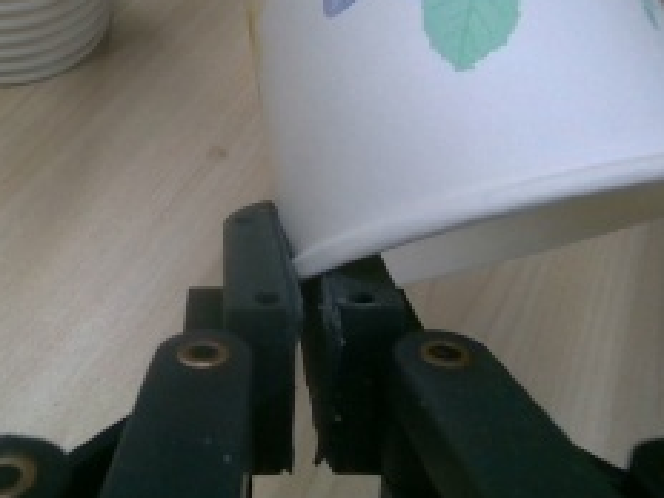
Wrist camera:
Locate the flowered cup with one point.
<482, 58>
